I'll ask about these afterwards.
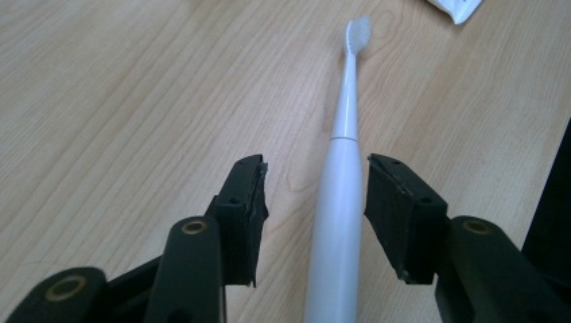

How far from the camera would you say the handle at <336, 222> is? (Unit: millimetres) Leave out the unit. 146
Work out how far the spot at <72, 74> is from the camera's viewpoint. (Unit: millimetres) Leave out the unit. 189
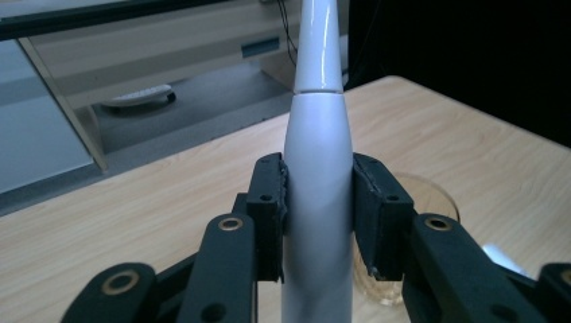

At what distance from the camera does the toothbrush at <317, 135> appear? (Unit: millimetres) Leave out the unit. 92
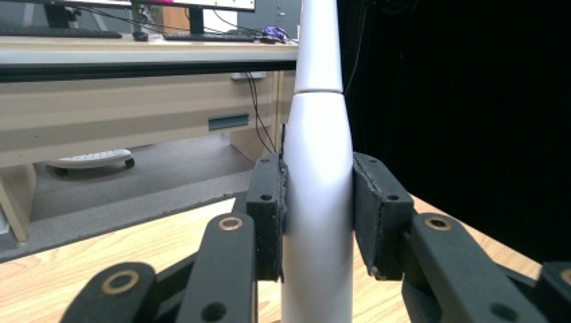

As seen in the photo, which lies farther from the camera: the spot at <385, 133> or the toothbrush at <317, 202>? spot at <385, 133>
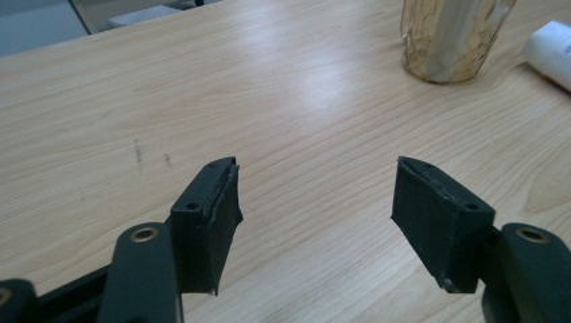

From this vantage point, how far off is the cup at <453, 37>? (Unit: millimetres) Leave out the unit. 237
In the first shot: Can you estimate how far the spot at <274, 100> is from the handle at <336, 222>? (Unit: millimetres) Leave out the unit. 86
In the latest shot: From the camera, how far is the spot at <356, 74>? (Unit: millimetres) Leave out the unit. 291
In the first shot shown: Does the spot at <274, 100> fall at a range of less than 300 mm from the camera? Yes.
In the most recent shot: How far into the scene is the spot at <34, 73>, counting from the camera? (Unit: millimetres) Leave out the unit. 334
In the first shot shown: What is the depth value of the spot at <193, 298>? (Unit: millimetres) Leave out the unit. 50
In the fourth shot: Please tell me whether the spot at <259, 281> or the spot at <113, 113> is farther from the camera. spot at <113, 113>
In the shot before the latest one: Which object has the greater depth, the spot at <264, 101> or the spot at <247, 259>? spot at <264, 101>
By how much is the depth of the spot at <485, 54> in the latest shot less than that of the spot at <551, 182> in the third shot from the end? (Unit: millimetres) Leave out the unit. 120
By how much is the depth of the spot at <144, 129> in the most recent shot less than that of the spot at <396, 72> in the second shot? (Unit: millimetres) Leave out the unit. 1176
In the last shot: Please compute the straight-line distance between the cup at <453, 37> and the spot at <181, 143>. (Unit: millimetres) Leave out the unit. 239
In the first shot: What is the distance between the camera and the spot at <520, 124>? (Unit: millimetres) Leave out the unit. 179
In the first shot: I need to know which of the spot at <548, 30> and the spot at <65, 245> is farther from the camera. spot at <548, 30>
